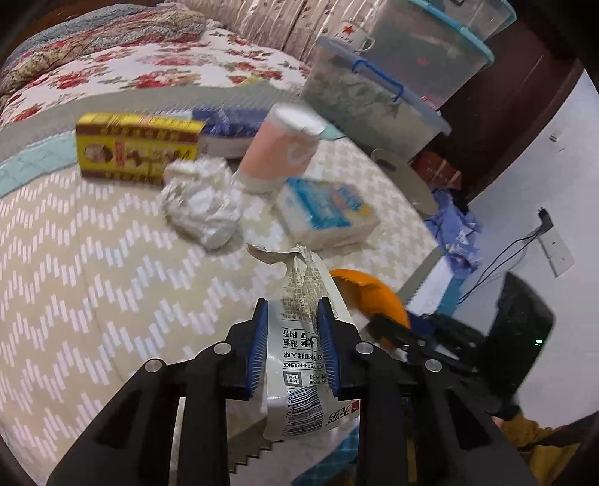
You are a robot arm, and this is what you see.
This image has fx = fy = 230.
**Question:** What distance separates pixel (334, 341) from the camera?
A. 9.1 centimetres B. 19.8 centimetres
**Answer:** A

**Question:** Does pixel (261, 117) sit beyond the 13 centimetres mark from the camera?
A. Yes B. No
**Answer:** A

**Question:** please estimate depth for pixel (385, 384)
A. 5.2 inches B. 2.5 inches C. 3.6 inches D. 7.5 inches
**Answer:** B

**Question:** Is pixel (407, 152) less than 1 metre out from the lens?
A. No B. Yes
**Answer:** B

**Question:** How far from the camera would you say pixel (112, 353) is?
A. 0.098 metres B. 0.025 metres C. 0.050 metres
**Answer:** A

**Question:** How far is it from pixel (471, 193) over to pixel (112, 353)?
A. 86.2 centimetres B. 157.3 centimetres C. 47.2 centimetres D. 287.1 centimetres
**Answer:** B

